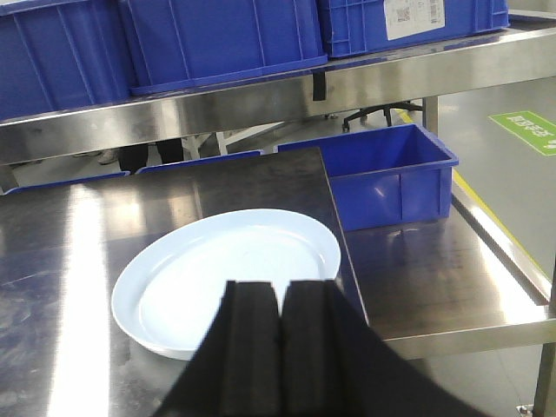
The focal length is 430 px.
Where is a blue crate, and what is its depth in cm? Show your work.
Pixel: (352, 23)
Edges: (321, 28), (500, 28)
Apparent span = 500 - 321 = 179 px
Real span: about 30.3 cm
Distance from the camera = focal length * real span / apparent span = 430 * 30.3 / 179 = 72.8 cm
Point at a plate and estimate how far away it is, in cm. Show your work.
Pixel: (168, 291)
Edges: (121, 328), (316, 219)
Apparent span = sqrt((316 - 121)^2 + (328 - 219)^2) = 223 px
Real span: about 18.0 cm
Distance from the camera = focal length * real span / apparent span = 430 * 18.0 / 223 = 34.7 cm
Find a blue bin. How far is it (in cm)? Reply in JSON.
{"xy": [391, 173], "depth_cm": 110.1}
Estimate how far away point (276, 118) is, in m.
0.612
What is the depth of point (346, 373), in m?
0.079
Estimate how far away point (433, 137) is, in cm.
123.2
